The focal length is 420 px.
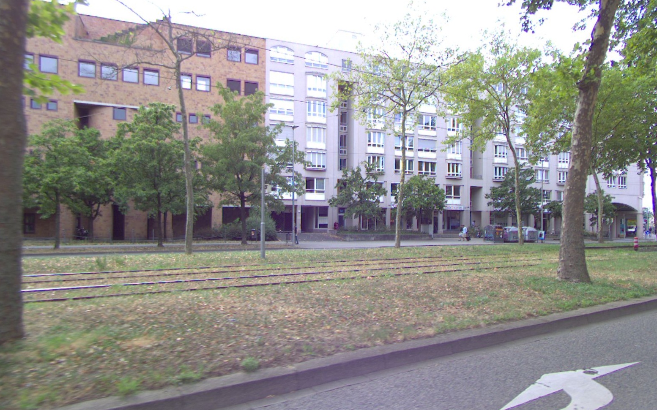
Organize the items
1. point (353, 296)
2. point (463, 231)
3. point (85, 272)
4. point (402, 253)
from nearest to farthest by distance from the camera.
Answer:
point (353, 296)
point (85, 272)
point (402, 253)
point (463, 231)

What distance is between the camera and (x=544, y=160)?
190 ft

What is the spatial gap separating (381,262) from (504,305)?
7.46 m

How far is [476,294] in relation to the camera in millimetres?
6776

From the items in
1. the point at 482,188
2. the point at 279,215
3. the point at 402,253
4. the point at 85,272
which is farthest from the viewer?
the point at 279,215

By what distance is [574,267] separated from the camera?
29.9ft

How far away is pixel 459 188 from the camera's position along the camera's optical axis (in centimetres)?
5270

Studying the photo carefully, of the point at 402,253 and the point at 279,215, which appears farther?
the point at 279,215

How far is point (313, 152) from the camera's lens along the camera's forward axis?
4569 centimetres

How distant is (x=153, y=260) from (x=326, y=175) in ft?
111

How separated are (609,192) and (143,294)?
7179 centimetres

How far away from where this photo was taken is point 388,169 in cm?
4917

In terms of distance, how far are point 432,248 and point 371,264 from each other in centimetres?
776

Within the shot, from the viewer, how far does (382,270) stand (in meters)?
11.6

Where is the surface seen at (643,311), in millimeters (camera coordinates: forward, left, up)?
(6867, -5253, -1708)

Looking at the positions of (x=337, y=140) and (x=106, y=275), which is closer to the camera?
(x=106, y=275)

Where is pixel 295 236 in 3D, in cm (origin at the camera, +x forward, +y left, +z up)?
(3449, 278, -255)

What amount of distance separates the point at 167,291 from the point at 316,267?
16.5 ft

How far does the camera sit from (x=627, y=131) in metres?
37.1

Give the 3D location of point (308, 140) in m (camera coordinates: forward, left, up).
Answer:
(45.60, 2.14, 6.74)

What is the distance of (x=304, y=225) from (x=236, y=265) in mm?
37792

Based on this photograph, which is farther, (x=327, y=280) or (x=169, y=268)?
(x=169, y=268)

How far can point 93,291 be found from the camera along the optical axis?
805 centimetres
